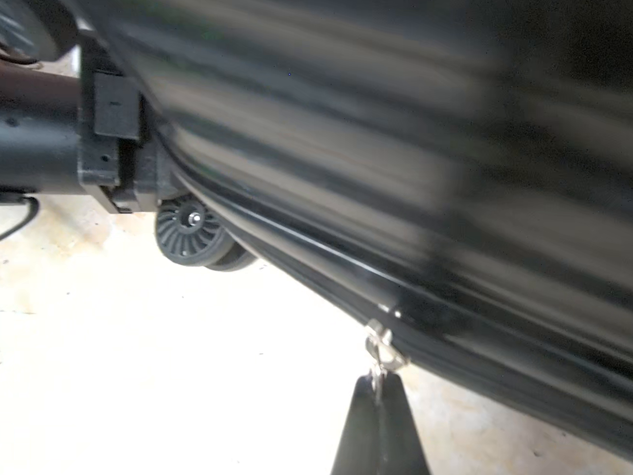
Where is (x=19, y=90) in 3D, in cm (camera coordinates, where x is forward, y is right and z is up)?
(17.0, -13.3, 6.3)

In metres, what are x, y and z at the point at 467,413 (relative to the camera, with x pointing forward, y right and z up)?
(0.178, 0.086, -0.093)

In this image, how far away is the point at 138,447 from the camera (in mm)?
211

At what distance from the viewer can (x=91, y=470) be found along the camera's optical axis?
0.695ft

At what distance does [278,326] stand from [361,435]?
14.8 cm

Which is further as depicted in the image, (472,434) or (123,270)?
(123,270)

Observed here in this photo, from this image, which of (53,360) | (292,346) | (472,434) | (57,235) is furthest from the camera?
(57,235)

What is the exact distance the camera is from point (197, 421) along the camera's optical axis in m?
0.209

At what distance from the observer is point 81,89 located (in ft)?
0.514

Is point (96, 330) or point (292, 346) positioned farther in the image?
point (96, 330)

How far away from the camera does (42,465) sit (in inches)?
8.62

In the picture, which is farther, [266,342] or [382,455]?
[266,342]

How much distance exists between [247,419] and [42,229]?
0.214 m

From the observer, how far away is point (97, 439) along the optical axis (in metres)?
0.218

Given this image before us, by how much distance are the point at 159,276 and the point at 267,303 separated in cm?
8.1

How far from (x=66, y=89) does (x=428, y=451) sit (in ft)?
0.825

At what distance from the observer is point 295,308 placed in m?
0.223

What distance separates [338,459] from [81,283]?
0.823 feet

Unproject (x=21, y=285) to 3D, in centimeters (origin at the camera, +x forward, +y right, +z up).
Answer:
(27.0, -20.3, -3.0)

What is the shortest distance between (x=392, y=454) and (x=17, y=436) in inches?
9.92

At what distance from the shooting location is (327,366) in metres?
0.205

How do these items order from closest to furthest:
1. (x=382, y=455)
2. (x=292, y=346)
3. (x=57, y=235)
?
(x=382, y=455) → (x=292, y=346) → (x=57, y=235)

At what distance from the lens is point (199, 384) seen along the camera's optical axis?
0.712ft
